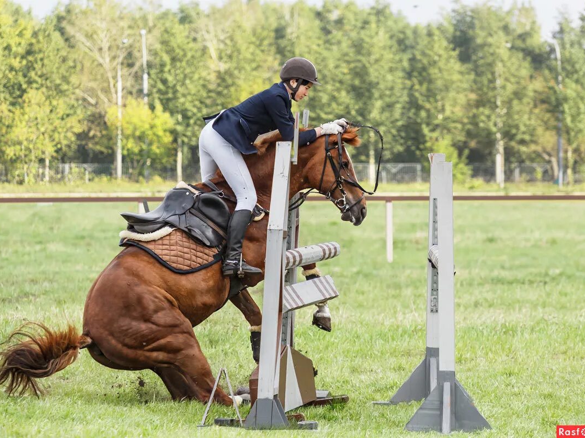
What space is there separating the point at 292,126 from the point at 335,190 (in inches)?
29.8

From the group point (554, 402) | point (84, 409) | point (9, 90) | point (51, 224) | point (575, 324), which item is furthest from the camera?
point (9, 90)

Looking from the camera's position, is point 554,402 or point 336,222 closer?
point 554,402

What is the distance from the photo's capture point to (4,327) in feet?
57.9

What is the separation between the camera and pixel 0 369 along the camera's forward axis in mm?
10861

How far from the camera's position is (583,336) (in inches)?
698

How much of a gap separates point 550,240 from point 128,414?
32285 mm

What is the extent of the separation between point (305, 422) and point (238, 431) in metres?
0.77

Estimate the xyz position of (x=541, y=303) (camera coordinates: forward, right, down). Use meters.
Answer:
(23.37, 3.39, 1.14)

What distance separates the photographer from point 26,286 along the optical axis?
2474 cm

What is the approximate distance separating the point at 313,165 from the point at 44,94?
220ft

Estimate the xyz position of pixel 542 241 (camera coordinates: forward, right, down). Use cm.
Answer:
(4189, 608, 54)

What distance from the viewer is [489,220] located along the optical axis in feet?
180

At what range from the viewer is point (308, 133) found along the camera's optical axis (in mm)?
11986

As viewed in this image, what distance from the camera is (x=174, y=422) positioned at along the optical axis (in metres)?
10.1

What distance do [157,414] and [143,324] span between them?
24.1 inches

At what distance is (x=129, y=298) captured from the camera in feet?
35.7

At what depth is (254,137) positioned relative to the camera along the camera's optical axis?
12.0 metres

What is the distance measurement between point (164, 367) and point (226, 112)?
1.89 metres

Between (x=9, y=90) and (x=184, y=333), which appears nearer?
(x=184, y=333)

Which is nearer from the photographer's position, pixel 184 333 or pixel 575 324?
pixel 184 333

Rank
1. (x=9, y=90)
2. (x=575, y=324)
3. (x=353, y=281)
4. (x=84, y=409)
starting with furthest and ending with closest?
(x=9, y=90), (x=353, y=281), (x=575, y=324), (x=84, y=409)

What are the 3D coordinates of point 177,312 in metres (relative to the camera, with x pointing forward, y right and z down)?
(11.14, -0.74, 0.61)
